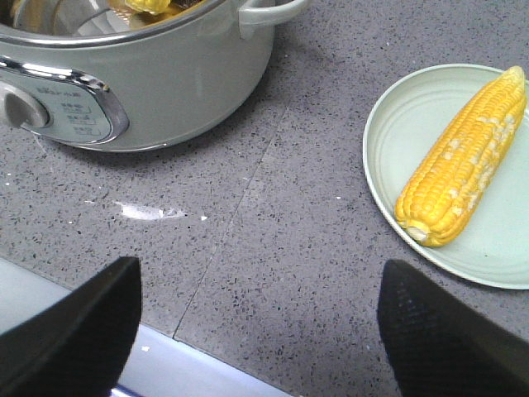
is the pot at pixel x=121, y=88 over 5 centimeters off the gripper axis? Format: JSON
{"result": true}
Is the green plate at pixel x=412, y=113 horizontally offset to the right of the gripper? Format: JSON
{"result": true}
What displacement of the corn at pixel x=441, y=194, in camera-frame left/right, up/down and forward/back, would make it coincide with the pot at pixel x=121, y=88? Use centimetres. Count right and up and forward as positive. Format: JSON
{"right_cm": -21.0, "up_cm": 6.6, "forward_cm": -3.1}
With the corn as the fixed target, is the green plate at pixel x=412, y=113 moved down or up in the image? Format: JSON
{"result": "down"}
